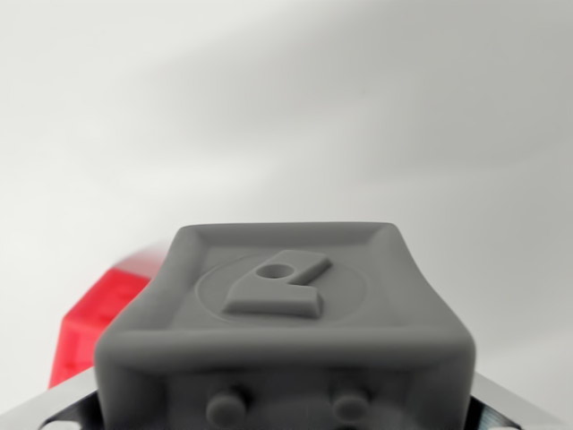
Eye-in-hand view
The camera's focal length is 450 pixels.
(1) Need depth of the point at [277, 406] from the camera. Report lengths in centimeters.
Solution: 7.2cm.
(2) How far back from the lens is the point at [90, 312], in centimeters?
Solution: Depth: 21.1cm.
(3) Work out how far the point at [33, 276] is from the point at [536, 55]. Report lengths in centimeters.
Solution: About 28.3cm, straight-line.
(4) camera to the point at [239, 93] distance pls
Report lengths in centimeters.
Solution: Maybe 22.2cm.
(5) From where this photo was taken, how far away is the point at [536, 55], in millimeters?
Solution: 216mm.
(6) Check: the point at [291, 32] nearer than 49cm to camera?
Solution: yes
